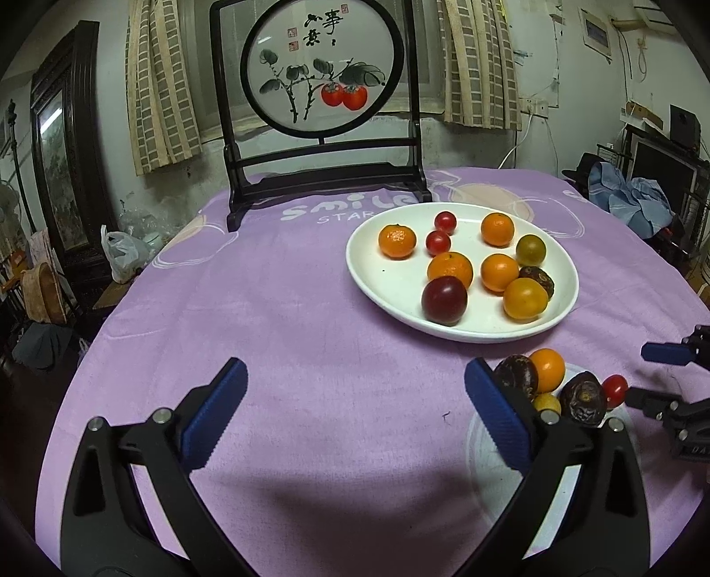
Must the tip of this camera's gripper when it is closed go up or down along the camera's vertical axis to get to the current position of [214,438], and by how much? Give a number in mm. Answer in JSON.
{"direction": "down", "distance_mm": 18}

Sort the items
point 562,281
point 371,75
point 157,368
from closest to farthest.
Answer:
1. point 157,368
2. point 562,281
3. point 371,75

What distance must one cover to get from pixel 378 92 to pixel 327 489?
1.580ft

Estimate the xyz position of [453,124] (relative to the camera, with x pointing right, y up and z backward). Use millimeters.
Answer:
(408, 650, -940)

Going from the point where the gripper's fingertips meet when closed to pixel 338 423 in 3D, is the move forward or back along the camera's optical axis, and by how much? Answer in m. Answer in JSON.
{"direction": "forward", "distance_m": 0.034}

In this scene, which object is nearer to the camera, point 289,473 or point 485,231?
point 289,473

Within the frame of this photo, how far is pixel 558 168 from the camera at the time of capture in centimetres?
101.7

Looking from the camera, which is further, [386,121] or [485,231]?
[386,121]

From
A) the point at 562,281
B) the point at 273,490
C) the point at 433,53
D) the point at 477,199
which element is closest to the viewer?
the point at 273,490

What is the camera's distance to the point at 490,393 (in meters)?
0.083

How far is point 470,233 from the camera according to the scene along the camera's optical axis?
34.1cm

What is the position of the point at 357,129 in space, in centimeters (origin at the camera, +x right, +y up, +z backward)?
(1.0, 60.1, -95.9)

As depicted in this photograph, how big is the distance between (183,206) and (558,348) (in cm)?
136.5

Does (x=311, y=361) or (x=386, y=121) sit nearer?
(x=311, y=361)

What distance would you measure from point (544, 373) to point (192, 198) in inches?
51.91

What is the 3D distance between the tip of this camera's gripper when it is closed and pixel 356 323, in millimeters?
107

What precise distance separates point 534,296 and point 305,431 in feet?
0.664

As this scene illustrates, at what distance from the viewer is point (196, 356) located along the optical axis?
0.209 meters

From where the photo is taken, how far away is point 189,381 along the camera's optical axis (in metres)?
0.188

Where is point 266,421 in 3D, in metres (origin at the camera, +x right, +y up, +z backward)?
(-0.061, -0.097, -0.165)

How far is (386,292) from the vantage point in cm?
26.1

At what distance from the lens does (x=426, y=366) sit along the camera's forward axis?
0.636 ft

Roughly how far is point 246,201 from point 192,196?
31.33 inches

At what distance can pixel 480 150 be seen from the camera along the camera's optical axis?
3.283 ft

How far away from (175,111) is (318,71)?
798mm

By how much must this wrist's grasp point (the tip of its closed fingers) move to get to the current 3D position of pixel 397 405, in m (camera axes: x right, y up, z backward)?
(0.030, -0.050, -0.042)

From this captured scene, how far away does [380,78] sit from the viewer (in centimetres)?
33.9
